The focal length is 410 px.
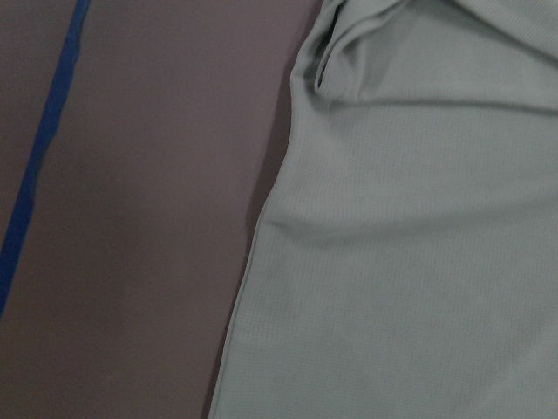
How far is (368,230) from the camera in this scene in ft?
0.765

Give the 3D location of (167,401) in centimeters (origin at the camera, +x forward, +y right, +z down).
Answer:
(21.4, -5.9, 10.0)

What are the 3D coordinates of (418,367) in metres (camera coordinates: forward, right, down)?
(0.231, 0.079, 0.088)

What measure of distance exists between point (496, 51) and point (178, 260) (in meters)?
0.232

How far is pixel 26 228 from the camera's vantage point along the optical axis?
214mm

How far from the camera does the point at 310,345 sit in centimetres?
22.3

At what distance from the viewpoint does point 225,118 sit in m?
0.232

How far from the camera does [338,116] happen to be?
23.7 centimetres

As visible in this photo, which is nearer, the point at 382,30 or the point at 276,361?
the point at 276,361

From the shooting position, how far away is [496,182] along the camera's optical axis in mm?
246

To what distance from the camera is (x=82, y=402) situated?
20.9 centimetres

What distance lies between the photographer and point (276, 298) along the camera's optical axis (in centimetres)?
22.3

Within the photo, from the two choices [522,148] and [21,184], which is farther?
[522,148]

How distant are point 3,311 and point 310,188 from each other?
17.4 cm

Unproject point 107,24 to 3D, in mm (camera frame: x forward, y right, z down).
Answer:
(230, -98, -107)

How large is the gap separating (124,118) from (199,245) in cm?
8.2

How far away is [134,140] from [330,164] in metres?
0.110

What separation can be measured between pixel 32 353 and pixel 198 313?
0.282 feet

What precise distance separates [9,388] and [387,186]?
0.229 m

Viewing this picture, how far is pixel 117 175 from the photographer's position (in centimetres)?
22.2

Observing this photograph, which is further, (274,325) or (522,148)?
(522,148)
